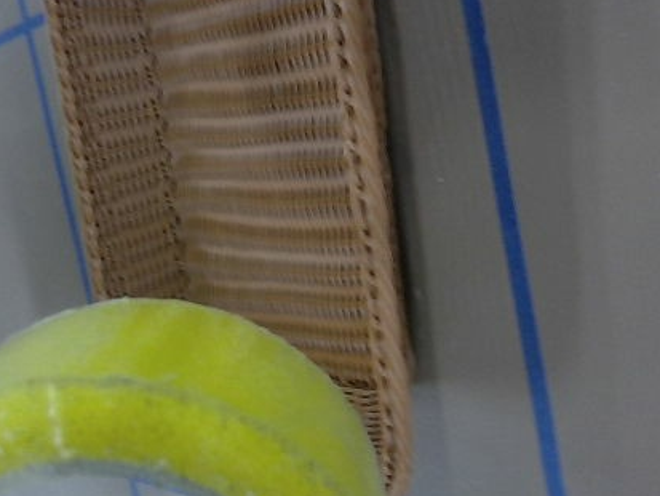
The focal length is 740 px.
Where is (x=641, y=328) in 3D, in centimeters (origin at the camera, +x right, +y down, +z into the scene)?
(15.2, 3.9, 37.4)

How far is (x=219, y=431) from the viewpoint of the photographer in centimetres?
10.8

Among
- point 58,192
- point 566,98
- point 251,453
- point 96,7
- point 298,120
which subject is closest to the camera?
point 251,453

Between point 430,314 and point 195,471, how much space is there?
35.6 cm

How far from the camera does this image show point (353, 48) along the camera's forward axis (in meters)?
0.35

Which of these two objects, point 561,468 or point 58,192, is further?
point 58,192

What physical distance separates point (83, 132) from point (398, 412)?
0.862 ft

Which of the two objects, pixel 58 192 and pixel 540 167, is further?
pixel 58 192

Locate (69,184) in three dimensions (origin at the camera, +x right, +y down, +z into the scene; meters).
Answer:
(-0.208, -0.050, 0.578)

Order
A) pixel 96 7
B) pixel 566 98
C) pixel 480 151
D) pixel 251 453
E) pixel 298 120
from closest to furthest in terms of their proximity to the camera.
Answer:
pixel 251 453 → pixel 566 98 → pixel 480 151 → pixel 298 120 → pixel 96 7

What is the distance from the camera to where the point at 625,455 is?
0.40 m

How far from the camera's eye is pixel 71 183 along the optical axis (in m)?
0.58

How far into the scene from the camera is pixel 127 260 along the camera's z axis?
0.49 m

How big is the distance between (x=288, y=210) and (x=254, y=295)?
70mm

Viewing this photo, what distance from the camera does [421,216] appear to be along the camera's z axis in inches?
17.29

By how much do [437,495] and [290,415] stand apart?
1.314 ft

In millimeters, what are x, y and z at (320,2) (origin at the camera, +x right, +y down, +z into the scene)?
(-5, -134, 396)

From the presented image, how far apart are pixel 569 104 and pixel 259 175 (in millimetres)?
194

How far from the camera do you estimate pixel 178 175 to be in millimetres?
517

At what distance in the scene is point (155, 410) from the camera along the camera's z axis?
0.11m

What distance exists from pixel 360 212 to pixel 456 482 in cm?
20.4

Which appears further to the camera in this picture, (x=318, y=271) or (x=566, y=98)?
(x=318, y=271)

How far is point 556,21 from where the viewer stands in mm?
357
